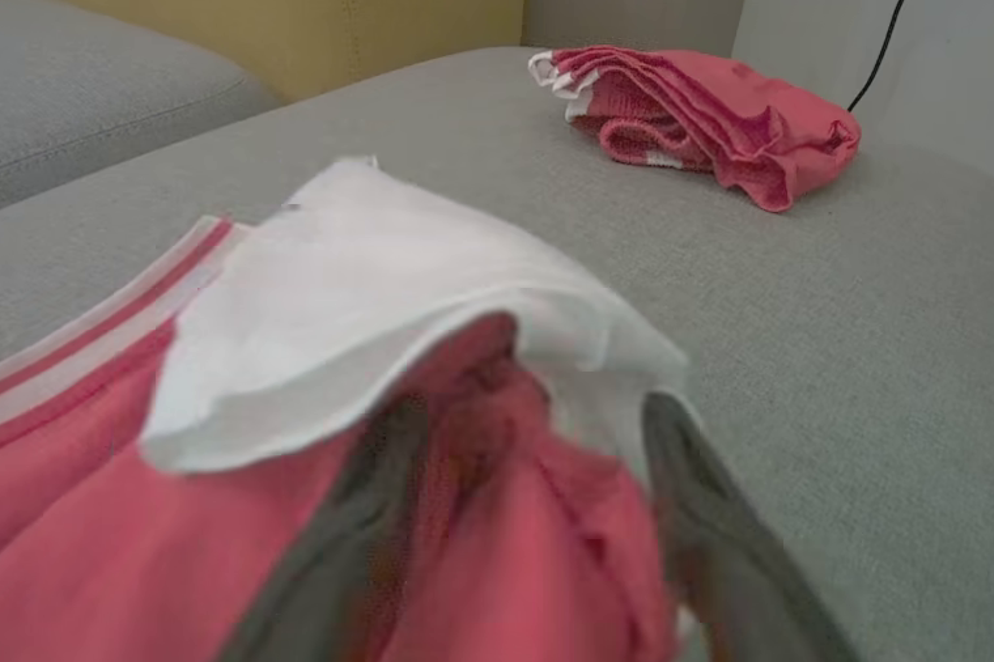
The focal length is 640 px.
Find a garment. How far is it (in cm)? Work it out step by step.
Location: (680, 109)
Endpoints: (673, 166), (710, 56)
Span in the image = sqrt((710 - 673)^2 + (166 - 56)^2) = 116 px
Physical span ≈ 5.9 cm
Distance from the camera = focal length * physical span / span in the image = 640 * 5.9 / 116 = 32.6 cm
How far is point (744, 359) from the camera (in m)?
0.239
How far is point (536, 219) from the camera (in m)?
0.295
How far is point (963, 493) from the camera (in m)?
0.207
